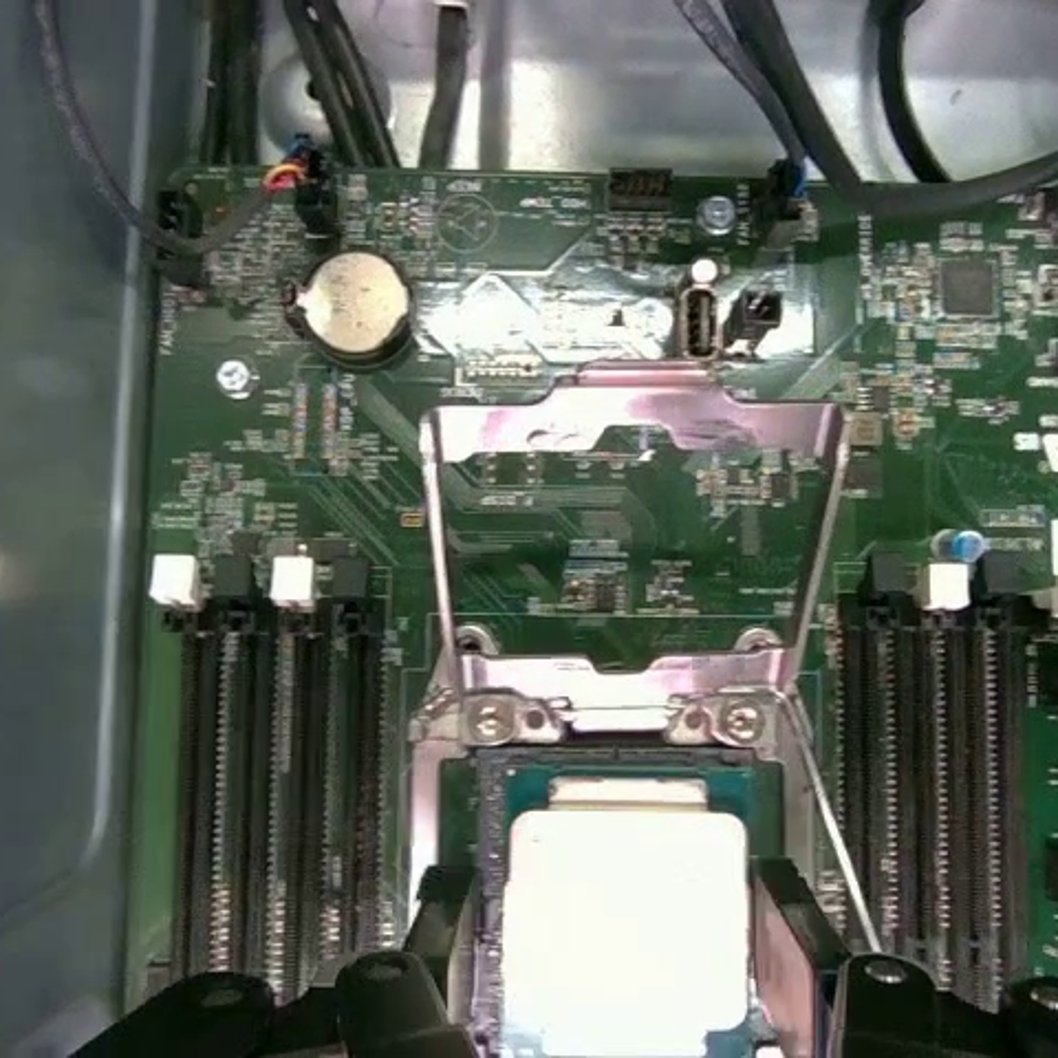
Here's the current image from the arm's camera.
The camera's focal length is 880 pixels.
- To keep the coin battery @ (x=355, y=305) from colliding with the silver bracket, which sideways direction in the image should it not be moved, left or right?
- right
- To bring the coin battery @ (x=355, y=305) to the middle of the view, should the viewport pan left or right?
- left
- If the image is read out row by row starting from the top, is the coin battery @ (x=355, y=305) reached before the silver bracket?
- yes
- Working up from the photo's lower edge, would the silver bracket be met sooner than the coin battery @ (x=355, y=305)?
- yes
